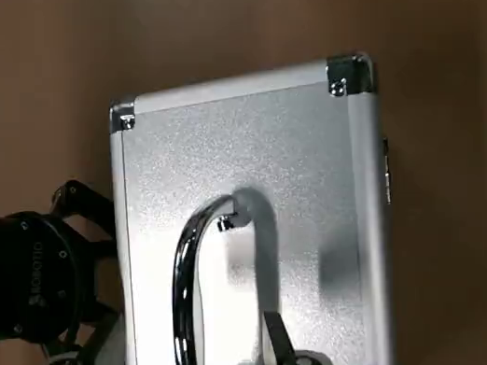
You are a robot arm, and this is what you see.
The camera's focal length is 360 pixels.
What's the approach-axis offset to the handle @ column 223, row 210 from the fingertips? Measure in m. 0.030 metres
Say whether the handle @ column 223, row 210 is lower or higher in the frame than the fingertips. Higher
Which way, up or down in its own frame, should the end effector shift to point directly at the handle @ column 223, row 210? Up
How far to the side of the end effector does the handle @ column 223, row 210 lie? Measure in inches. Right: 0.5 inches
